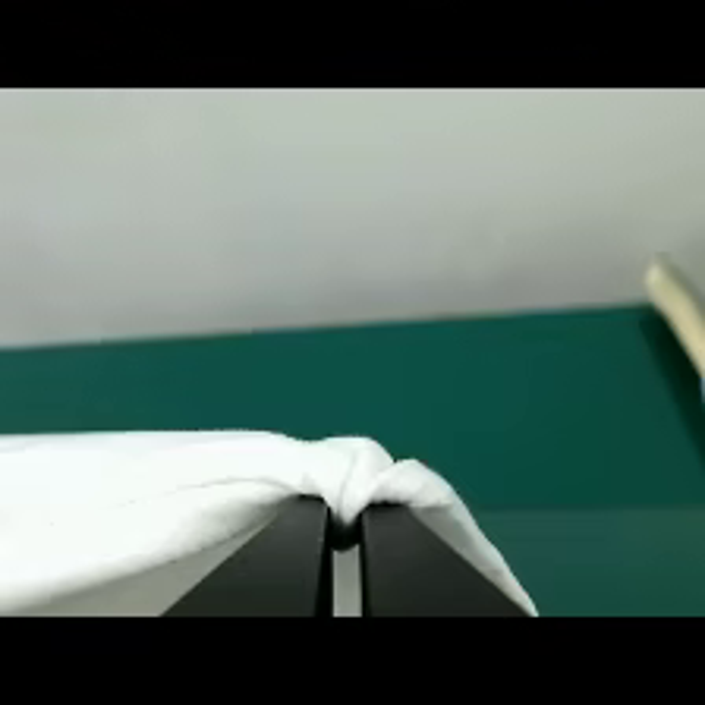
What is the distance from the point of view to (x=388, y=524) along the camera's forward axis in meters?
0.142

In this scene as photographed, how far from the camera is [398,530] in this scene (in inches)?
5.41

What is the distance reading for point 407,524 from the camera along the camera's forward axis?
5.53 inches

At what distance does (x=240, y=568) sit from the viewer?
11.9 centimetres

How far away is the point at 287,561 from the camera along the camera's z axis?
12.2 cm

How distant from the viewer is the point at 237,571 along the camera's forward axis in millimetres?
118
